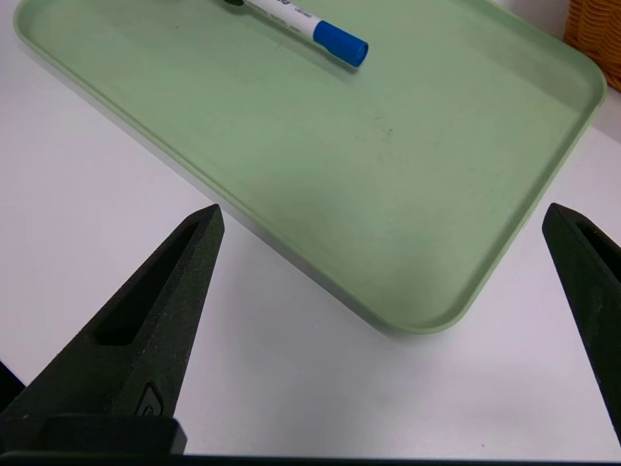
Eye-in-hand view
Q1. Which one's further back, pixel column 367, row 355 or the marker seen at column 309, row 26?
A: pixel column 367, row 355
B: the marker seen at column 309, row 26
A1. B: the marker seen at column 309, row 26

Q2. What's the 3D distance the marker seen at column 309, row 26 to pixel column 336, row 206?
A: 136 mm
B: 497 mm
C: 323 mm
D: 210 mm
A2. A: 136 mm

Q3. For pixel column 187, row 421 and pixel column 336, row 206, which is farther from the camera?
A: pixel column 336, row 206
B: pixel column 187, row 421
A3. A: pixel column 336, row 206

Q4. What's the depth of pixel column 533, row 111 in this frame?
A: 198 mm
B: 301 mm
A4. B: 301 mm

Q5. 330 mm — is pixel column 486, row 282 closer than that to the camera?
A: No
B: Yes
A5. B: Yes

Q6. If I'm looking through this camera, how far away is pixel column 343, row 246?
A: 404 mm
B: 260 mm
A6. B: 260 mm

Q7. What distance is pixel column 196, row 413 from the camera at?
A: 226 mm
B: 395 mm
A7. A: 226 mm

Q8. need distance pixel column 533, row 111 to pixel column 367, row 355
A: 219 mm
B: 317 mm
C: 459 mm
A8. A: 219 mm

